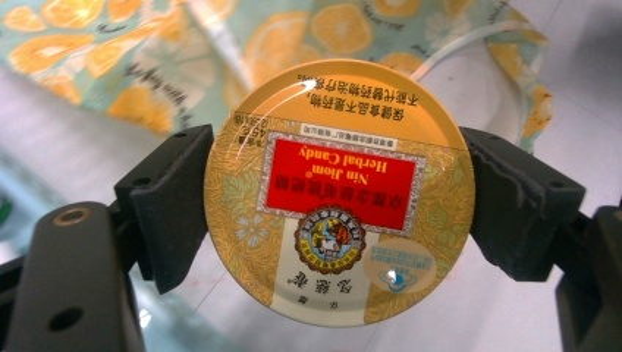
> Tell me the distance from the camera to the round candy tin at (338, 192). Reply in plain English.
It's about 7.6 cm away.
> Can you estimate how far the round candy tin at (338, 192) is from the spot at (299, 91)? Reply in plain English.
It comes to 2.5 cm.
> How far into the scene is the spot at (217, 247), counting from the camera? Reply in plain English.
Roughly 8.0 cm.
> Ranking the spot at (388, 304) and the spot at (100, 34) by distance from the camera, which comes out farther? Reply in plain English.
That would be the spot at (100, 34).
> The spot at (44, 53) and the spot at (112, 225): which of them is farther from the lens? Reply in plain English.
Farther: the spot at (44, 53)
